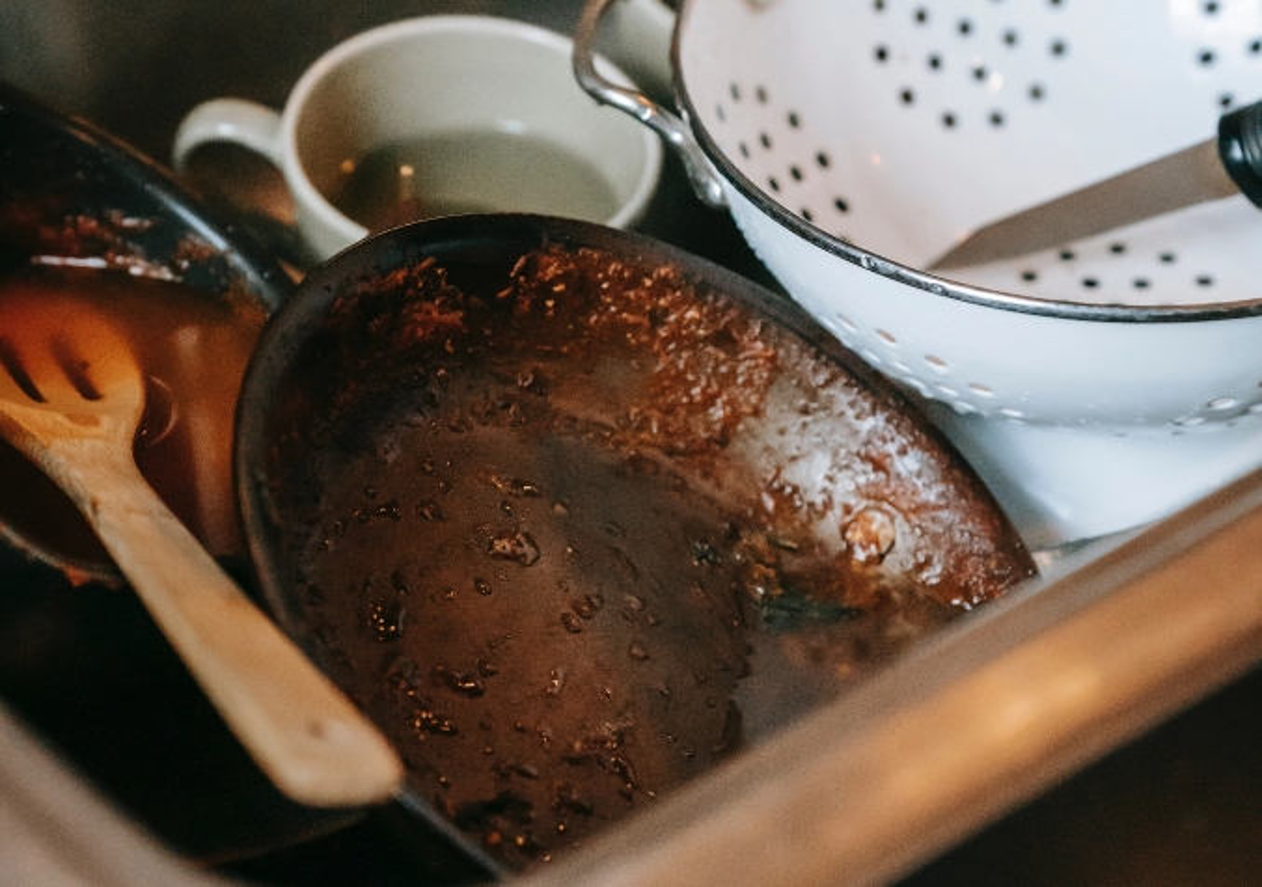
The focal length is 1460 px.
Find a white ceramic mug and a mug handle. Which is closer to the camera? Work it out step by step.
White ceramic mug: at (446, 127), depth ≈ 50.3 cm
Mug handle: at (228, 129), depth ≈ 45.2 cm
Compare the depths: 45.2 < 50.3
Closer: mug handle
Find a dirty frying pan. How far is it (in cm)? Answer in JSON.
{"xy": [588, 513], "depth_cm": 38.4}
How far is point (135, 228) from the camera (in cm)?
44.0
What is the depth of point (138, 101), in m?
0.480
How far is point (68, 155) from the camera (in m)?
0.428
